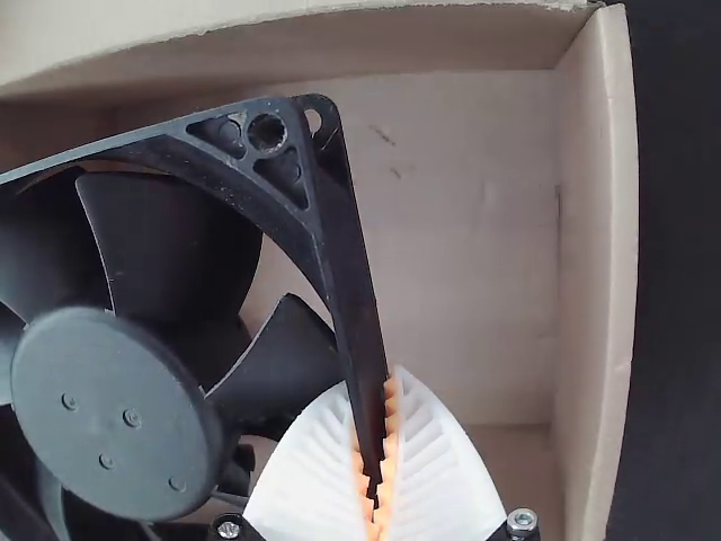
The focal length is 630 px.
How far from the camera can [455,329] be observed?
210mm

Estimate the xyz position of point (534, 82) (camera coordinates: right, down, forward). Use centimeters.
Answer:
(5.4, -6.6, 18.8)

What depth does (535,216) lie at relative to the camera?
0.197 m

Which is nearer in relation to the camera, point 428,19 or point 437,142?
point 428,19

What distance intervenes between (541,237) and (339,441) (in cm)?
10.9

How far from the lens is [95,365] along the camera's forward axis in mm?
120

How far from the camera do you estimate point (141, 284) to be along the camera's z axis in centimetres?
12.4

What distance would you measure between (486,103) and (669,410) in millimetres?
128

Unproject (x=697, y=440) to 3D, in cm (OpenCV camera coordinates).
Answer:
(12.6, 6.0, 19.8)

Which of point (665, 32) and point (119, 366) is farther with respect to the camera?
point (665, 32)

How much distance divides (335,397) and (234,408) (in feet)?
0.073

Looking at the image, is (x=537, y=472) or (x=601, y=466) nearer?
(x=601, y=466)

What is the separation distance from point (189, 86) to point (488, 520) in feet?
0.525

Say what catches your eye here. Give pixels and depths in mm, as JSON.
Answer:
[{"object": "cooling fan", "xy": [125, 373], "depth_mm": 120}, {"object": "cardboard box", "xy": [473, 225], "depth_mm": 202}]

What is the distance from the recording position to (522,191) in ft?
0.645

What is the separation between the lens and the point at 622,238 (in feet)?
0.361

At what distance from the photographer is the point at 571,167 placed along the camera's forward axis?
16.4 cm

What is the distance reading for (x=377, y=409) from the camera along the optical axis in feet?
0.435
